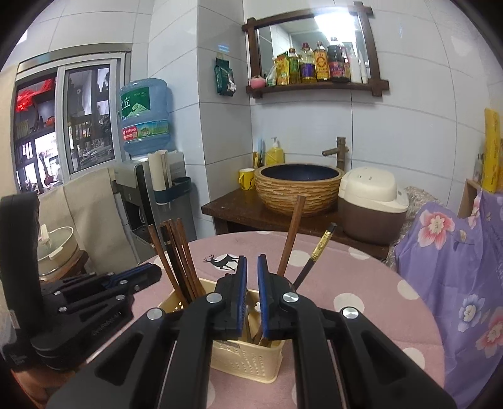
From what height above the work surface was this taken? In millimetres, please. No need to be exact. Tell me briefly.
It's 322 mm up.
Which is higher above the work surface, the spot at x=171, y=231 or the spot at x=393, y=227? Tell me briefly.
The spot at x=171, y=231 is higher.
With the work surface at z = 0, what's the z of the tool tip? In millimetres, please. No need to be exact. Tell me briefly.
The drop is 236 mm.
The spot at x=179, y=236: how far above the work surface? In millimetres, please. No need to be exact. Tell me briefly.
Its height is 208 mm.
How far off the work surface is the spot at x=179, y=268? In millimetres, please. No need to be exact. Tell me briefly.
Its height is 175 mm.
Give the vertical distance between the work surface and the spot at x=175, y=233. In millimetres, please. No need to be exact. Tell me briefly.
Its height is 214 mm.
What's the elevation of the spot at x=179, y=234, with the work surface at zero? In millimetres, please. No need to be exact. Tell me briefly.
It's 210 mm up.
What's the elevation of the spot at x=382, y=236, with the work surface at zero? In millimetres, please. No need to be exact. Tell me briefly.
Its height is 35 mm.
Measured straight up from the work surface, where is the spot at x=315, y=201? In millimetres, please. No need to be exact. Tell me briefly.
Its height is 75 mm.
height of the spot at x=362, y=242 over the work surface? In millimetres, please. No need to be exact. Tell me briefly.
It's 0 mm up.
